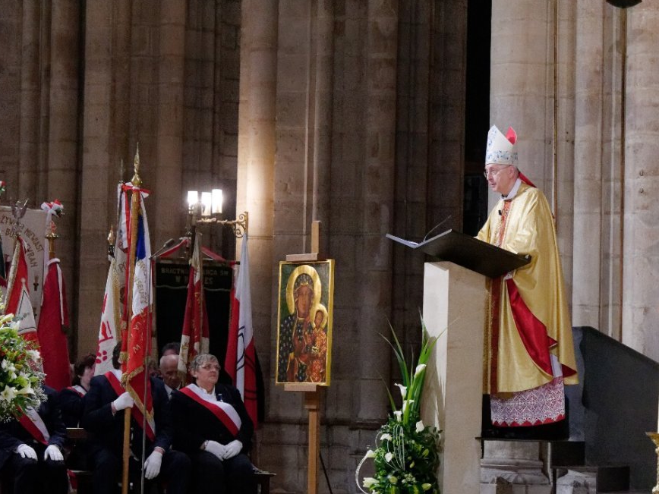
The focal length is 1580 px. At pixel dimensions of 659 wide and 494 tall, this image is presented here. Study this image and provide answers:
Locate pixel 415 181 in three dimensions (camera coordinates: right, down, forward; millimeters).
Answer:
(916, -694, 16890)

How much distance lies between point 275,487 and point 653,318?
6.53 m

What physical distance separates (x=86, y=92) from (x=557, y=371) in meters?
10.9

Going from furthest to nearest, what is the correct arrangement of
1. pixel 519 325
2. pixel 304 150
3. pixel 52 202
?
pixel 52 202 > pixel 304 150 > pixel 519 325

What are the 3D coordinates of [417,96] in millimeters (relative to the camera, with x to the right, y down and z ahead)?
(942, -1615, 17080)

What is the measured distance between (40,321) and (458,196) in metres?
5.54

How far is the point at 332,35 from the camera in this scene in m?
16.5

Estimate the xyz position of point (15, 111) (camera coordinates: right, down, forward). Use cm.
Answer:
(-400, -172, 2013)

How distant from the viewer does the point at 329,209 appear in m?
16.2

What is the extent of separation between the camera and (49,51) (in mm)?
19717

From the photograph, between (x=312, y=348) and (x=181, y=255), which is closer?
(x=312, y=348)

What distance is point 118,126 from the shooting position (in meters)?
18.8

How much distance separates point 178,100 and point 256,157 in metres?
2.98

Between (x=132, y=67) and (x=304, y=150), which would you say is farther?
(x=132, y=67)

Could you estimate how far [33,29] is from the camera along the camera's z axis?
19.8m

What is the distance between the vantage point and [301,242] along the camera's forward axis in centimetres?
1591

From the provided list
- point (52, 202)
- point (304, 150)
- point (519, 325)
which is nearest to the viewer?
point (519, 325)

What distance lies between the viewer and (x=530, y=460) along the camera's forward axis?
37.5 feet

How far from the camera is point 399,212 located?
16.8 meters

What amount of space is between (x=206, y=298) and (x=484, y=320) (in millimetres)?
6764

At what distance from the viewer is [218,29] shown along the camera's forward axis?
19605 millimetres

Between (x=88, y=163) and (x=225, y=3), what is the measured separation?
2698 millimetres

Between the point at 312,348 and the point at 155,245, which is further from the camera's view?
the point at 155,245
